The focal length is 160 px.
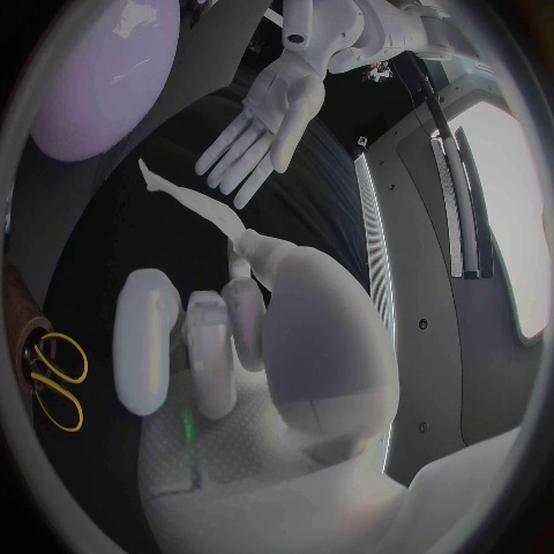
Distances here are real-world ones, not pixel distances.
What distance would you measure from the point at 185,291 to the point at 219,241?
0.23 meters

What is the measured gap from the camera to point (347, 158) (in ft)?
6.94

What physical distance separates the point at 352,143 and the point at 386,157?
0.71 metres

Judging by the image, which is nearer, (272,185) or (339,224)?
(272,185)

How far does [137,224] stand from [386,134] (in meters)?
3.20

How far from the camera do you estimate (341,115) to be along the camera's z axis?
1.86 metres

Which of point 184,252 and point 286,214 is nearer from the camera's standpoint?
point 184,252

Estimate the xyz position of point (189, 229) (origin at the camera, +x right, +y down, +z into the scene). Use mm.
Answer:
(-344, -159, 581)

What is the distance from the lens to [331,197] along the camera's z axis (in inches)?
53.60

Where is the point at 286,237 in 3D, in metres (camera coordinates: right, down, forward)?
(0.084, -0.187, 0.903)

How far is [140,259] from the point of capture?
444 mm

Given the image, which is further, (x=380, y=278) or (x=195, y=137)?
(x=380, y=278)

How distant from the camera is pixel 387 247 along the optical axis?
4.471ft

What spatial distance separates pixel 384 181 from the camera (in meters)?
1.60

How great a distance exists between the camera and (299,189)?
3.563 ft

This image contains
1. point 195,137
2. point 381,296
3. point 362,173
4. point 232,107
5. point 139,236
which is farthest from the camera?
point 362,173

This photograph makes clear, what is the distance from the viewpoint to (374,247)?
148.6 centimetres

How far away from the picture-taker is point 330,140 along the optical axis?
1.88 meters

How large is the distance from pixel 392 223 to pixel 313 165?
1008 mm

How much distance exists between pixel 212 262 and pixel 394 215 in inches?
72.72

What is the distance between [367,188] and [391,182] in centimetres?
38.7

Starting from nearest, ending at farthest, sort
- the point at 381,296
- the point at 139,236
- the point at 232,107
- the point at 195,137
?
the point at 139,236
the point at 195,137
the point at 232,107
the point at 381,296

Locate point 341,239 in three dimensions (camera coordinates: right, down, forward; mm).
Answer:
(602, -262, 1275)
